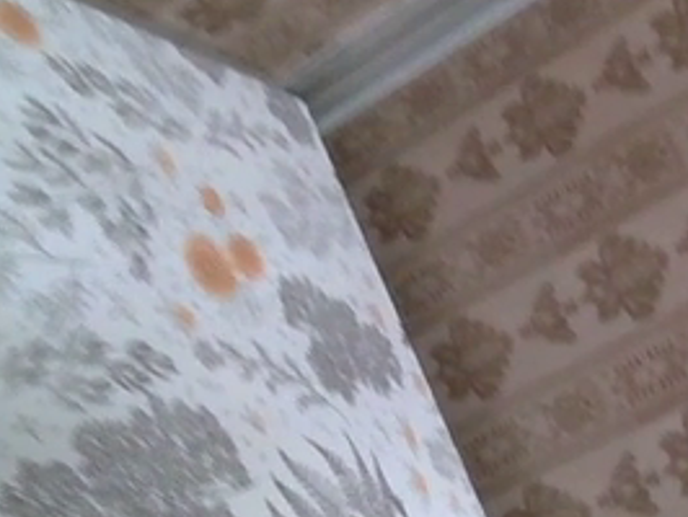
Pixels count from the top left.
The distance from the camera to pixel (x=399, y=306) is 31.2 inches.
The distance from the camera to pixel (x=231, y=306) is 22.9 inches.
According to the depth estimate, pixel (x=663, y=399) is 27.6 inches from the camera.
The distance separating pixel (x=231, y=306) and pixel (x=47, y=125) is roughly 5.3 inches.
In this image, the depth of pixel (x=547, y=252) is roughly 29.9 inches.
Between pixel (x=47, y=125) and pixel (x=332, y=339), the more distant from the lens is pixel (x=332, y=339).
